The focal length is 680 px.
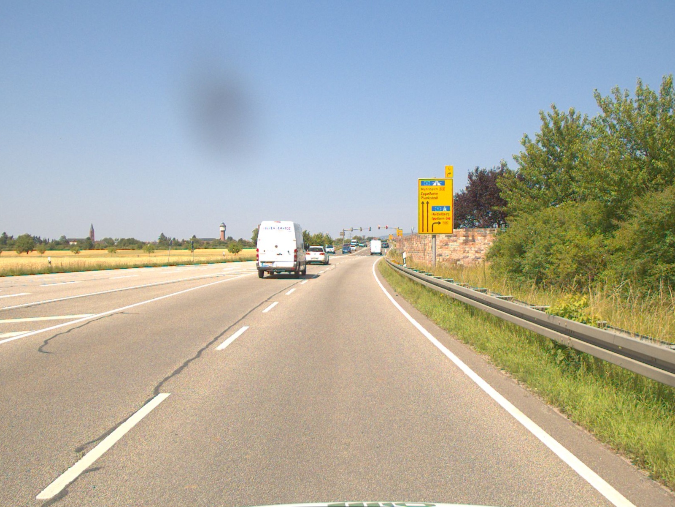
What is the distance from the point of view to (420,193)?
122 ft

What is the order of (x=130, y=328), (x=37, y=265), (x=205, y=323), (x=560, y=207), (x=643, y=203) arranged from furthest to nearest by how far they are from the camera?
(x=37, y=265)
(x=560, y=207)
(x=643, y=203)
(x=205, y=323)
(x=130, y=328)

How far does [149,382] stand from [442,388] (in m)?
3.29

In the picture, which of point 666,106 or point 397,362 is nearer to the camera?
point 397,362

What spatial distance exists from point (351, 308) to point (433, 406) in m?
10.9

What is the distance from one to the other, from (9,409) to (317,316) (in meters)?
9.27

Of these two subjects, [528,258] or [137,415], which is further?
[528,258]

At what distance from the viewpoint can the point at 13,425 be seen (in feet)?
19.1

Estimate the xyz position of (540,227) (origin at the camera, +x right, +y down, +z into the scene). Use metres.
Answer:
(6.95, -0.83, 23.23)

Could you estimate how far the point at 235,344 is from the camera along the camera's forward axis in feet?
35.8

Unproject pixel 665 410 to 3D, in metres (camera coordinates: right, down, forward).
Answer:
(2.75, 1.25, 5.68)

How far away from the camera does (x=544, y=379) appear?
755 cm

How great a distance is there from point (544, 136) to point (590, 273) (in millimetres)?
11087

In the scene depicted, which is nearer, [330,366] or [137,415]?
[137,415]

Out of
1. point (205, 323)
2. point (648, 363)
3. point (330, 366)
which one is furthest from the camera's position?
point (205, 323)

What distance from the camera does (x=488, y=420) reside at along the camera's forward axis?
6178mm

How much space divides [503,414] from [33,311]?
12.3 m

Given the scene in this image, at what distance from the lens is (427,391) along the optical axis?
7424mm

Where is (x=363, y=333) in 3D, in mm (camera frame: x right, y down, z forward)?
(465, 1396, 12423)

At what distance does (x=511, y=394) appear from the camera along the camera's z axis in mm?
7280

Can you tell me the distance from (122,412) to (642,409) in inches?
184

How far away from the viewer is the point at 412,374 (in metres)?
8.43

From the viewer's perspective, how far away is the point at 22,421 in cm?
601
